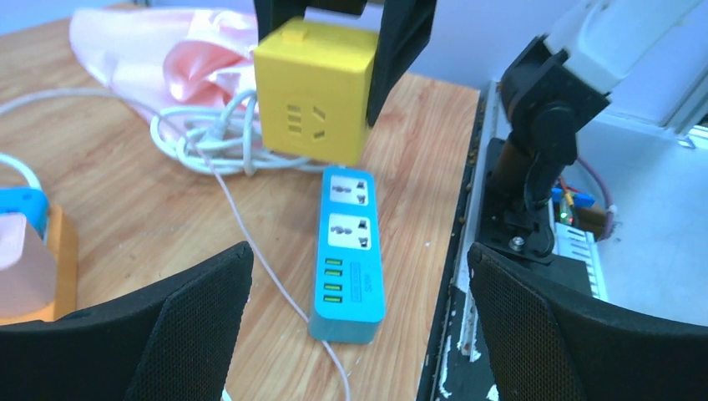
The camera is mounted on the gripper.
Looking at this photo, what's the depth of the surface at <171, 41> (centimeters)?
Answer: Close to 57.5 cm.
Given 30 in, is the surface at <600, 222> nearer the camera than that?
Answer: Yes.
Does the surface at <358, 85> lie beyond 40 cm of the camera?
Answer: No.
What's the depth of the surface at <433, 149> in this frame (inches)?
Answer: The depth is 17.8 in.
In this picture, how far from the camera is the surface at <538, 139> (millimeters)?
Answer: About 305 mm from the camera.
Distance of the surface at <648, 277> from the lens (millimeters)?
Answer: Approximately 335 mm.
